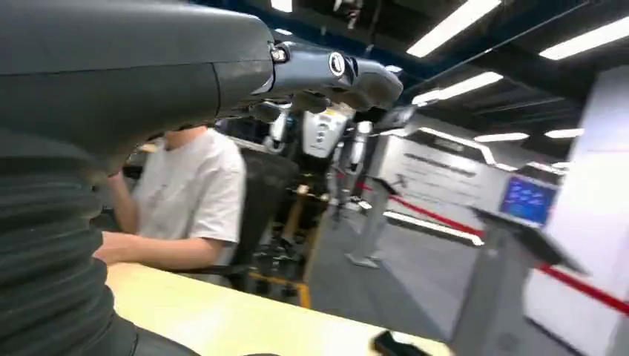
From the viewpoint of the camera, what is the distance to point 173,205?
0.89 metres
